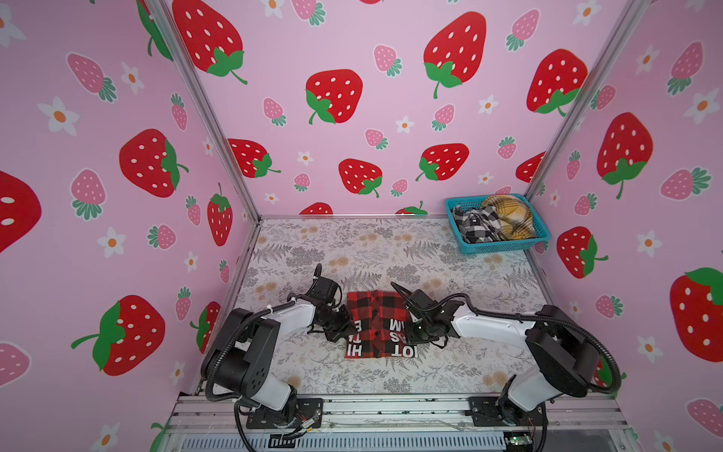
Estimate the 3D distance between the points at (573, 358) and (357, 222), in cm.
91.4
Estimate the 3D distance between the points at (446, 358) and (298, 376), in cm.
45.3
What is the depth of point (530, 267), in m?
1.07
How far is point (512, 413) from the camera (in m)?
0.65
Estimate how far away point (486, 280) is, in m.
1.03
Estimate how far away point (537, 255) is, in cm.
114.4
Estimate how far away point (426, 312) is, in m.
0.70
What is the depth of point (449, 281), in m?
1.03
